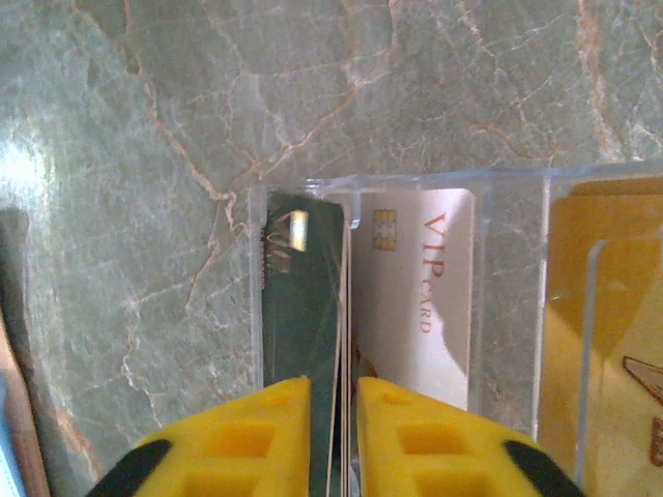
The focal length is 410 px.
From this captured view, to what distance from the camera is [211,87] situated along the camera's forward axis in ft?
0.484

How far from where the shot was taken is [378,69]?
0.156 meters

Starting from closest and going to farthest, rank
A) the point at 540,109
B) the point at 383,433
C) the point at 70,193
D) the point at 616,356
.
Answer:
the point at 383,433, the point at 616,356, the point at 70,193, the point at 540,109

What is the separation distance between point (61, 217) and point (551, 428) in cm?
16.8

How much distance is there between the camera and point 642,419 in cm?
8.5

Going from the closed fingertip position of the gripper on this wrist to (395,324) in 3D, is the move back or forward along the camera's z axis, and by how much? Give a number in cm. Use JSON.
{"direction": "forward", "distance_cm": 1.8}

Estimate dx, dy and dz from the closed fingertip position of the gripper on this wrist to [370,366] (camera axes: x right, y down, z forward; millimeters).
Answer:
(10, 1, 27)

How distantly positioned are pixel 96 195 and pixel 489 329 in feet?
0.539

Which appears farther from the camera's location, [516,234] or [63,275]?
[516,234]

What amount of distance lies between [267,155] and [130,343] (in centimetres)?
8.8

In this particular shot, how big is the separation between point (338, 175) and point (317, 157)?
0.034 feet

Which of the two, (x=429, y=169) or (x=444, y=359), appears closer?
(x=444, y=359)

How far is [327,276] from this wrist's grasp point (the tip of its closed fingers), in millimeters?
32

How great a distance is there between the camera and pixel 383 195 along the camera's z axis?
0.368 feet

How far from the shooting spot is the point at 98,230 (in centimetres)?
14.6

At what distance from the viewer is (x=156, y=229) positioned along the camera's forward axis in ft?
0.490

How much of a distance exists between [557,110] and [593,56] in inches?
1.08

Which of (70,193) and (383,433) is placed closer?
(383,433)

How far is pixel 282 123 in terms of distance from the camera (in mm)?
153

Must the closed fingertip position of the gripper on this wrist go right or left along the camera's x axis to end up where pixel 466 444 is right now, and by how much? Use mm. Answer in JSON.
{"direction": "right", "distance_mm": 21}

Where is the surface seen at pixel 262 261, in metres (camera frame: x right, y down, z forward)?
(-0.027, 0.006, 0.149)

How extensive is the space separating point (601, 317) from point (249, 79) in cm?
13.4

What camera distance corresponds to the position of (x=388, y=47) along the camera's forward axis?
0.512ft

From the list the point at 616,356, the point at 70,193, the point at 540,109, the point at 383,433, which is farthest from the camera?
the point at 540,109

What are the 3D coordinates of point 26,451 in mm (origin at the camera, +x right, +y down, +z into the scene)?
(-115, 77, 149)

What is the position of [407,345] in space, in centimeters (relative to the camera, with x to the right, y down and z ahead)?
(1.9, 2.7, 10.9)

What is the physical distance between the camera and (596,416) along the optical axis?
9.2cm
